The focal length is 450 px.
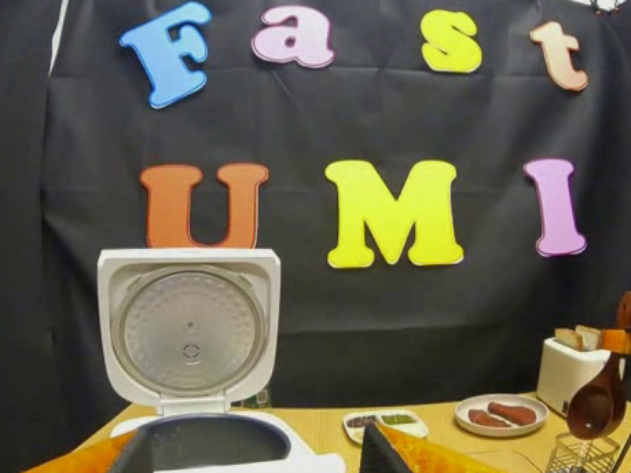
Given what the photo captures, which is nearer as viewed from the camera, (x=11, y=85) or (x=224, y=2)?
(x=11, y=85)

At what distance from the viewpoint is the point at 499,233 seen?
1.024 metres

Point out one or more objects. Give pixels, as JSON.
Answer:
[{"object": "spoon", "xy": [601, 396]}, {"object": "wire holder", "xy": [580, 462]}]

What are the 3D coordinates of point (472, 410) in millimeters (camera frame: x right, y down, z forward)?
(324, 391, 779)

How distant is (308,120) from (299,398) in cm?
75.1

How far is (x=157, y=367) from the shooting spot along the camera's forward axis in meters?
0.509

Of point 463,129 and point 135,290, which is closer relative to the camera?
point 135,290

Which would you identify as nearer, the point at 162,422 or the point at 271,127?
the point at 162,422

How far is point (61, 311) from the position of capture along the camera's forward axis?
0.909 meters

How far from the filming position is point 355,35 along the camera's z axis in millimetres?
1051

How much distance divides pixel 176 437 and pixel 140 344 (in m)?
0.146

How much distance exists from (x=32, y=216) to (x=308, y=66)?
797mm

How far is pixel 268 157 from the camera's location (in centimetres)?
101.9

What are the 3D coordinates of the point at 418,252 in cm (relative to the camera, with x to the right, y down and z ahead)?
(24.6, 4.2, 102.1)

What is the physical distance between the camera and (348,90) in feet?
3.407

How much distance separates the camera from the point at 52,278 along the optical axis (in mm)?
908

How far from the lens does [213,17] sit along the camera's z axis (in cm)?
102.9

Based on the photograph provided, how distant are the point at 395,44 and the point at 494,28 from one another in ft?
1.064
